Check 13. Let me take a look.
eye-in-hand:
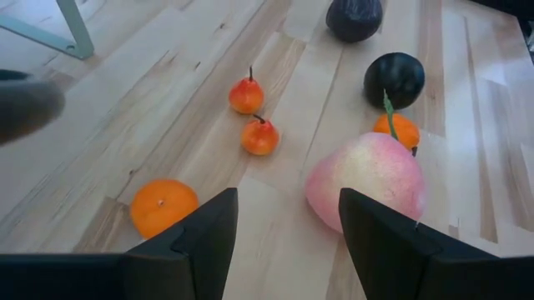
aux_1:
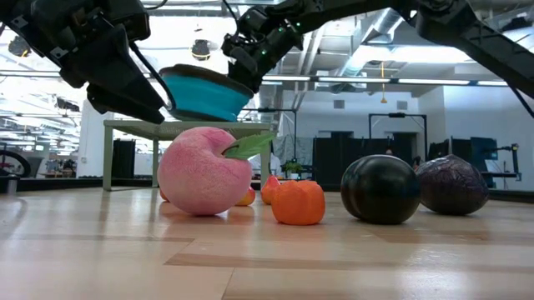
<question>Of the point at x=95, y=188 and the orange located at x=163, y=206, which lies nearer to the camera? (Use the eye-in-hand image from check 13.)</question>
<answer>orange located at x=163, y=206</answer>
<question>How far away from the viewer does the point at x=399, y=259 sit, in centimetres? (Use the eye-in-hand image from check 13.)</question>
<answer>6.6</answer>
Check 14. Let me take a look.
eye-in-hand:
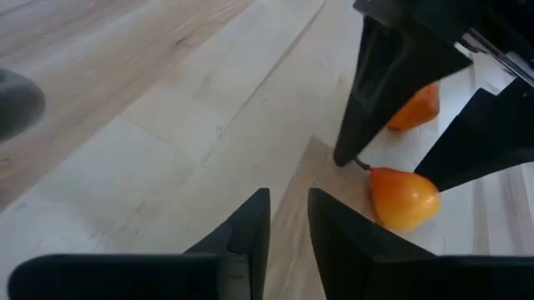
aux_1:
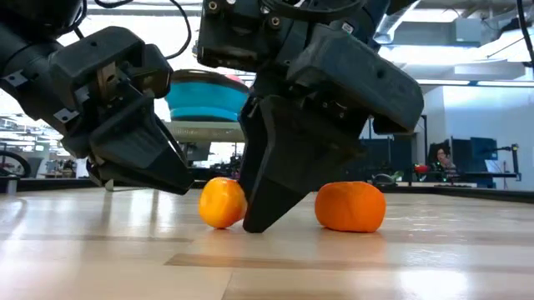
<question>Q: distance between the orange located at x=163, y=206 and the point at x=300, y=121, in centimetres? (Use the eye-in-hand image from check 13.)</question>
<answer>15.2</answer>
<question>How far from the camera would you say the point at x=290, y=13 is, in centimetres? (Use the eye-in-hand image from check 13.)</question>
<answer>36.7</answer>
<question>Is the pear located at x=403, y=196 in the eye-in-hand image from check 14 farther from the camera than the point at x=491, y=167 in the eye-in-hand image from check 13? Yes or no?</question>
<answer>no</answer>
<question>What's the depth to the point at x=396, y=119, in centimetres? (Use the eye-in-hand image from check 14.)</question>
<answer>18.6</answer>
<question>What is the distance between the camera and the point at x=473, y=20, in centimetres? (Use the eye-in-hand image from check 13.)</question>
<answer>44.5</answer>
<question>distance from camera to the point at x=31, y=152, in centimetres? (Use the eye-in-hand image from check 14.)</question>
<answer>10.7</answer>
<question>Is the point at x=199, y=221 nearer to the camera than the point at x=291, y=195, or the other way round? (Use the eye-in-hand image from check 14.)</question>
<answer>point at x=199, y=221</answer>
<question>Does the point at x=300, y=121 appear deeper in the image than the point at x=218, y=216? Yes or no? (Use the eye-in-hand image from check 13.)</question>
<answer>yes</answer>
